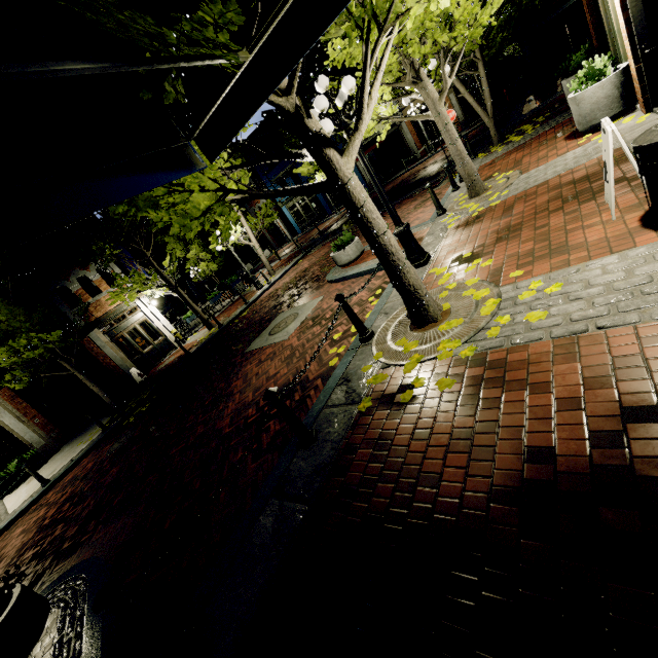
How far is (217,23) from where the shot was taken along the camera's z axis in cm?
205

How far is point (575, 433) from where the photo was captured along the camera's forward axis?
2.25 meters

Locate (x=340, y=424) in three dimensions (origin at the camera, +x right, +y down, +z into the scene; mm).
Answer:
(138, 1107, 3830)

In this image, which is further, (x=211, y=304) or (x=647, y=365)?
(x=211, y=304)

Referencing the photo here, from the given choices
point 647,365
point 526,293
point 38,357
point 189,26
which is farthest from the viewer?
point 38,357

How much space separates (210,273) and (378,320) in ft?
103

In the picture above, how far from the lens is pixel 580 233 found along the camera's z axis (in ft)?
13.8

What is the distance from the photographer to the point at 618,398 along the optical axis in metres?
2.28

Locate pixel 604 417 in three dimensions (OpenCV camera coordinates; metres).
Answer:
(1.86, 0.60, 2.22)

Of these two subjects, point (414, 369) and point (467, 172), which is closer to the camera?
point (414, 369)

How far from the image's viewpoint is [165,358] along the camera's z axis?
57.6 ft

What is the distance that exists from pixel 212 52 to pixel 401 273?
9.55 ft

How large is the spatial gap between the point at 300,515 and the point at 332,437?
2.92 ft

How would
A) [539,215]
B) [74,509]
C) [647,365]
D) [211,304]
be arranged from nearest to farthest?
[647,365], [539,215], [74,509], [211,304]

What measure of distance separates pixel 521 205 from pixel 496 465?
554 cm

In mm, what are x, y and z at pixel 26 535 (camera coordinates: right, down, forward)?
(-7010, 4773, 7617)

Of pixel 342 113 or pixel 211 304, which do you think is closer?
pixel 342 113

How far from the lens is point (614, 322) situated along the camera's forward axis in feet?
9.10

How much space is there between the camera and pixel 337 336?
6.43 meters

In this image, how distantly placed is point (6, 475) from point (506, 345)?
1670 centimetres

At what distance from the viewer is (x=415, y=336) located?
443 centimetres

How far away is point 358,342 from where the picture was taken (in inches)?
209

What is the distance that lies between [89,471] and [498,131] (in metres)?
17.1
